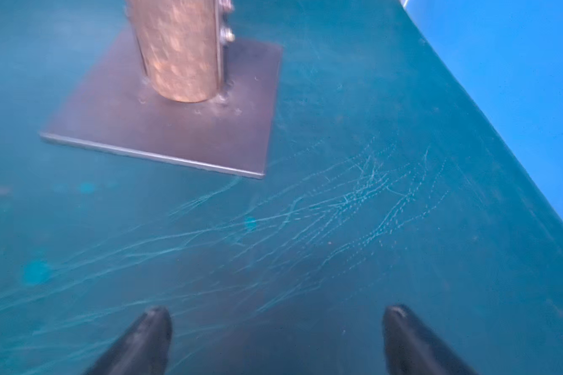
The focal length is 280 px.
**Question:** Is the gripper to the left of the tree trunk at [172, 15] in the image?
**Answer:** no

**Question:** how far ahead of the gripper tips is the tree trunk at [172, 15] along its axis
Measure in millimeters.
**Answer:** 126 mm

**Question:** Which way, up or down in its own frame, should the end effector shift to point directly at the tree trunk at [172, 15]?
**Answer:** up

